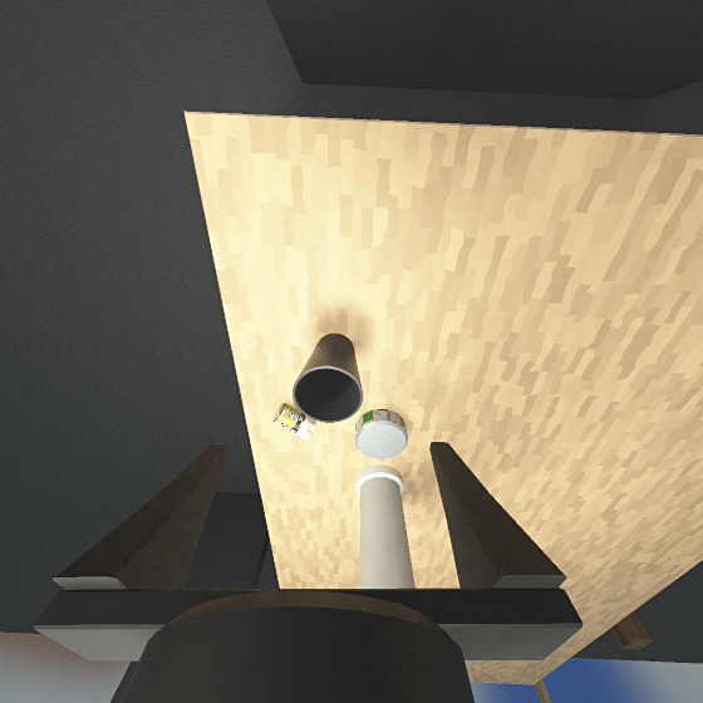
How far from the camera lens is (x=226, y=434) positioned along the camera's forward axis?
1519 mm

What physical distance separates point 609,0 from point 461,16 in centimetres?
24.0

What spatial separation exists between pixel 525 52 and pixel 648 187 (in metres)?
0.608

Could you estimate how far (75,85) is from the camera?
2.674ft

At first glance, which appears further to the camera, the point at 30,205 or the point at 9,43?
the point at 30,205

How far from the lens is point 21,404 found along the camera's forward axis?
1.443m

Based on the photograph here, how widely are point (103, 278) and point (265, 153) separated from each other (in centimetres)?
126.4

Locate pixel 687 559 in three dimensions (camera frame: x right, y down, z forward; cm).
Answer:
(80.5, 49.8, 62.9)

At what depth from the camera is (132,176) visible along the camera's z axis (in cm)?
92.5

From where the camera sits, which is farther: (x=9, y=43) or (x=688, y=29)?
(x=9, y=43)

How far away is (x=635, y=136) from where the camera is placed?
0.258m

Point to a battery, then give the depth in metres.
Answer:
(294,421), 0.407 metres

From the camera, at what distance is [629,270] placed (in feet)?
1.044

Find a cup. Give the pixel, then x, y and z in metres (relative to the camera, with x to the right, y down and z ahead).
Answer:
(329, 386), at (-0.029, 0.046, 0.350)

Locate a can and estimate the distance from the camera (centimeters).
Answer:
(381, 433), 40.7 centimeters

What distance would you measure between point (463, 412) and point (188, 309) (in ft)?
3.912

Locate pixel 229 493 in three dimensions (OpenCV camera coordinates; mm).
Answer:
(-824, 959, 1767)

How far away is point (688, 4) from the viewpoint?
449 mm

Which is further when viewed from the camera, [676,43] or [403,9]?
[676,43]

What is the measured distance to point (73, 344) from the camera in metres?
1.255
